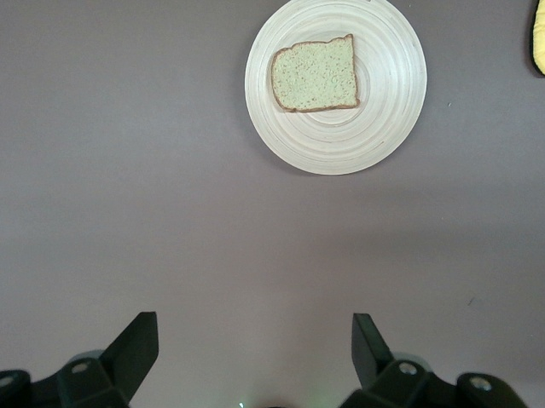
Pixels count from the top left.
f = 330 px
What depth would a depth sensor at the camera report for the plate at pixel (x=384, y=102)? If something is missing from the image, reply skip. I'd estimate 57.2 centimetres.
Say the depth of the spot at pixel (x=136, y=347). Close to 12.9 centimetres.
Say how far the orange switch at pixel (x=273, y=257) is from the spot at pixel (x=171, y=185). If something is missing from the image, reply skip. skip
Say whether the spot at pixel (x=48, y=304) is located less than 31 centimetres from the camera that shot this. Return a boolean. false
